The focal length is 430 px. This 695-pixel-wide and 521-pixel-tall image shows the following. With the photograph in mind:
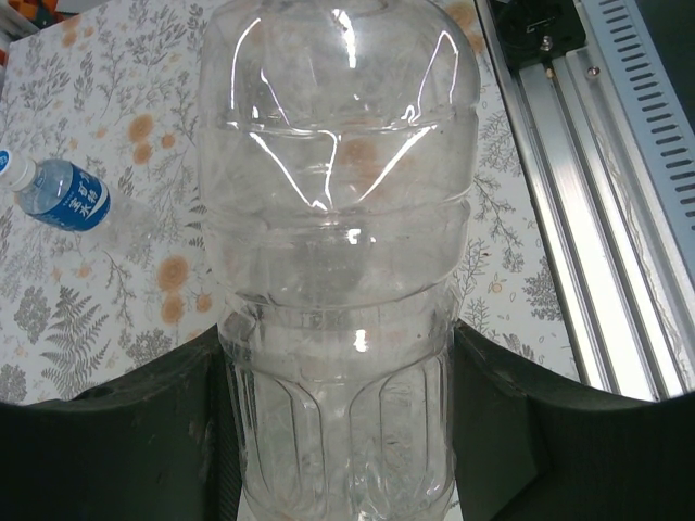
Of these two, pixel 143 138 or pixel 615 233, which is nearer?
pixel 615 233

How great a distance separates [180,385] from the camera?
0.274ft

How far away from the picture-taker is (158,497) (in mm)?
75

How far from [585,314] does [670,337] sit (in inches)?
2.25

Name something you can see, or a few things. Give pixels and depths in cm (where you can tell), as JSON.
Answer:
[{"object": "plain clear bottle", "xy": [337, 272]}, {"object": "blue-labelled bottle", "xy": [64, 198], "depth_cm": 38.5}, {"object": "aluminium rail", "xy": [608, 217], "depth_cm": 34.7}]

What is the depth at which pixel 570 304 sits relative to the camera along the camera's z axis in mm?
338

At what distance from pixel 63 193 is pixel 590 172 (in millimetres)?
467

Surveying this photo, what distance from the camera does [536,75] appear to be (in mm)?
401

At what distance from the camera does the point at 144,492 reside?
0.07 metres

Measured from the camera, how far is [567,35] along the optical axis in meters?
0.39

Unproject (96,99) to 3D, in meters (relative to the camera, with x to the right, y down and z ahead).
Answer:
(-0.347, -0.228, 0.591)

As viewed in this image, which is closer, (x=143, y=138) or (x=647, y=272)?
(x=647, y=272)

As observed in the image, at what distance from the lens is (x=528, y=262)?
0.36 meters

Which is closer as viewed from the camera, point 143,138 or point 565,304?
point 565,304

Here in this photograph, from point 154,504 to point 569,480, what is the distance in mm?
68

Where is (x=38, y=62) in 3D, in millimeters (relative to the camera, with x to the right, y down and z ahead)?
(-478, -312, 660)

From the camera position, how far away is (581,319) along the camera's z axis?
33.2 cm

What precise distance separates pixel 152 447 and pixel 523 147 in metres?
0.39
